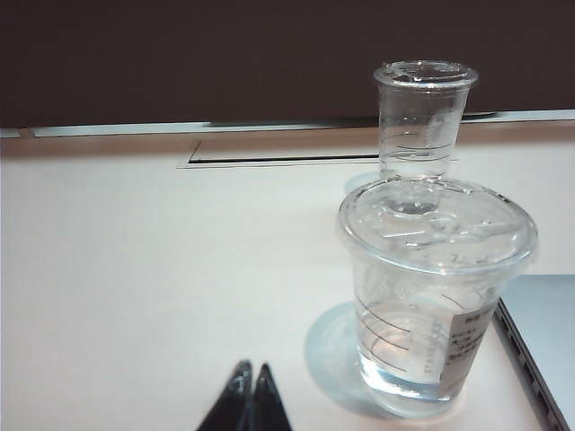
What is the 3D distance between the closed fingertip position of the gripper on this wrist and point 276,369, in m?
0.20

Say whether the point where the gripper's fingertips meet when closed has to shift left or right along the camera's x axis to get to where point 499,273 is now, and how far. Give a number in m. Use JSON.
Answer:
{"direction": "right", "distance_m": 0.097}

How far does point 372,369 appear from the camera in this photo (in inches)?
9.35

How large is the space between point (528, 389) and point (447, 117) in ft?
0.75

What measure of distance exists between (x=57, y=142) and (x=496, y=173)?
2.277ft

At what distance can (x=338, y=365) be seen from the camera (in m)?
0.28

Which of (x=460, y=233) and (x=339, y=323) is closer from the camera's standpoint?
(x=460, y=233)

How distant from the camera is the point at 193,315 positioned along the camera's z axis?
0.33 m

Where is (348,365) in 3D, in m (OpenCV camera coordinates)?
(0.036, 0.102, 0.281)

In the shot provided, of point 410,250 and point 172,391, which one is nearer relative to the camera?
point 410,250

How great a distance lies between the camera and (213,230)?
43.9 cm

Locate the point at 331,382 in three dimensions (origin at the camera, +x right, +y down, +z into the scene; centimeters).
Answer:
(2.4, 11.0, 26.9)

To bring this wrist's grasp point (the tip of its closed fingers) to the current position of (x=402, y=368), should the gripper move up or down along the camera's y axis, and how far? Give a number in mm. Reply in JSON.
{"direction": "down", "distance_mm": 44}

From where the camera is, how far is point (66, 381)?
27.9cm

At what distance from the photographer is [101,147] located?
67.4 centimetres

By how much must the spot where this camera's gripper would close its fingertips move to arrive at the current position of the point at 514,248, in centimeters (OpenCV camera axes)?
(10.7, -2.4, 8.8)

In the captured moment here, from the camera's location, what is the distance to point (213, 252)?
0.40 metres

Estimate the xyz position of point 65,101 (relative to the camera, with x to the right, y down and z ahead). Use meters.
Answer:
(-0.388, -0.195, 0.692)

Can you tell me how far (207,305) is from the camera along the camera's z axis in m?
0.34

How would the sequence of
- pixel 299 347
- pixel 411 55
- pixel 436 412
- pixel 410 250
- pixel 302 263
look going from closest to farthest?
pixel 410 250
pixel 436 412
pixel 299 347
pixel 302 263
pixel 411 55

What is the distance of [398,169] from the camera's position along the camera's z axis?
42.0 centimetres

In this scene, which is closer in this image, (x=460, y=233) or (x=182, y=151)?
(x=460, y=233)

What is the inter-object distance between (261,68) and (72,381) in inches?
20.58

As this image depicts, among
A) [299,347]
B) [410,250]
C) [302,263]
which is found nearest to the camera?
[410,250]

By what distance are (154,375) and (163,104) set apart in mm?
525

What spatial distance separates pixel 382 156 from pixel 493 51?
1.119ft

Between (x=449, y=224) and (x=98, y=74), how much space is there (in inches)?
25.77
